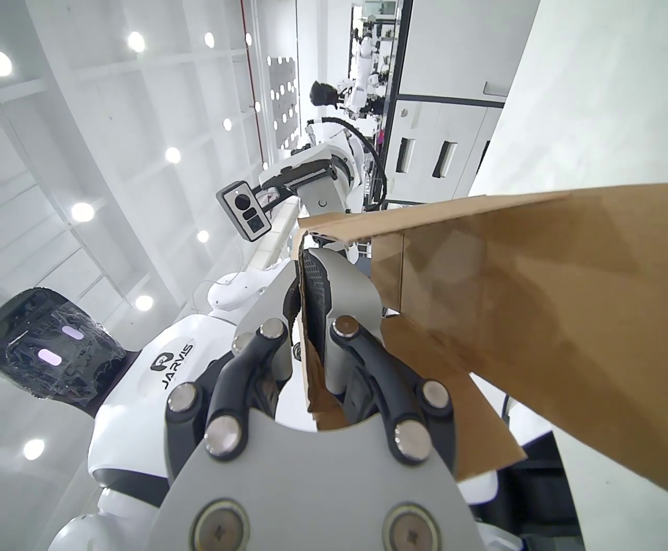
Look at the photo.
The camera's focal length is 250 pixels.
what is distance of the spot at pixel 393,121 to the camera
Approx. 81.9cm
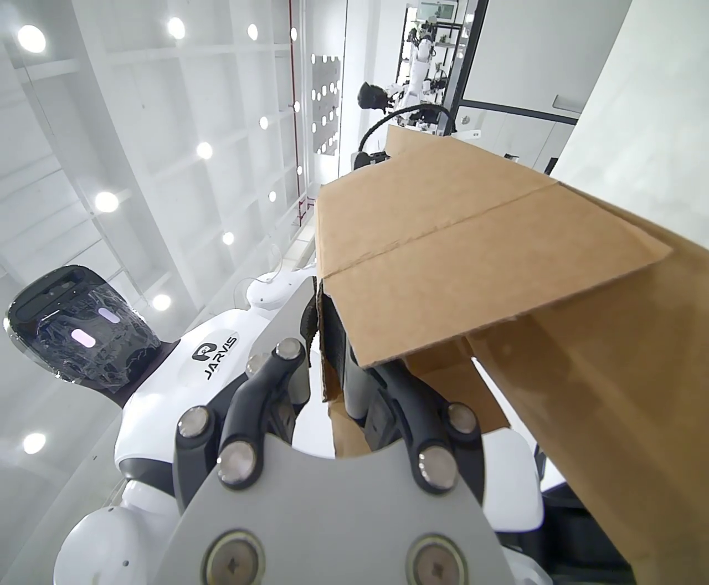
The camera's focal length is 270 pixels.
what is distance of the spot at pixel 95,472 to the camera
Approx. 371.3cm
